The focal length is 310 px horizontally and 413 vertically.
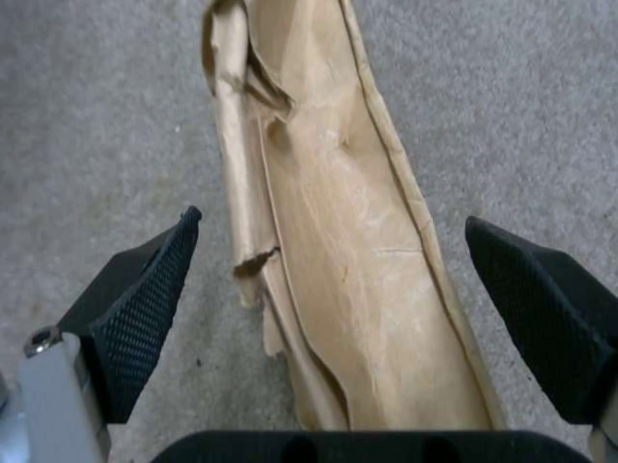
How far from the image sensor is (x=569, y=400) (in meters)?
0.08

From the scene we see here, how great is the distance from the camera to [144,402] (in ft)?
0.52

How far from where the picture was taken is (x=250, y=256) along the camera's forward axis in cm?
11.3

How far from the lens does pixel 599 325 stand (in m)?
0.07

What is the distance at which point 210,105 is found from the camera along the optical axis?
0.603 feet

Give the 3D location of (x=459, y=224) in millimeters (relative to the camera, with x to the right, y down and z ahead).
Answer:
(83, -6, 176)

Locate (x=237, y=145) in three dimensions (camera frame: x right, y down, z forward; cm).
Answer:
(-2.8, -2.7, 12.1)

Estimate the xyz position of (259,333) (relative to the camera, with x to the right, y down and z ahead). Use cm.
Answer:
(-2.7, 3.8, 16.5)

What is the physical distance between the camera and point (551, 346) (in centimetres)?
8.1

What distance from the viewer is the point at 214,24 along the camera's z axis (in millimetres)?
125

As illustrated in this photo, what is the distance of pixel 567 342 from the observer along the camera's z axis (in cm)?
7.6

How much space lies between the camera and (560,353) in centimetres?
7.8
